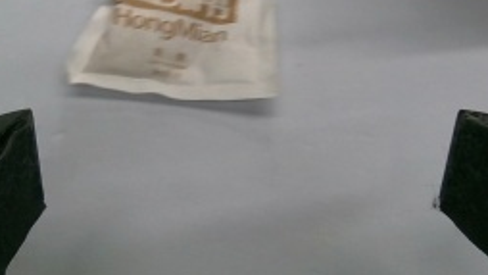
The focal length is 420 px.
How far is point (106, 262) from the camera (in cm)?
10.9
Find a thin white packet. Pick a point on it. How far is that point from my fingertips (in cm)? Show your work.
Where the fingertips would meet: at (235, 124), depth ≈ 11.2 cm
Thin white packet: at (179, 45), depth ≈ 13.6 cm
Forward = object depth - fingertip depth = 13.6 - 11.2 = 2.4 cm
Right of the fingertips ≈ -1.6 cm
Down from the fingertips ≈ -2.6 cm
Distance = √(forward² + right² + down²) = √(2.4² + (-1.6)² + (-2.6)²) = 3.9 cm
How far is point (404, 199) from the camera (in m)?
0.119
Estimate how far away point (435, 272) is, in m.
0.109
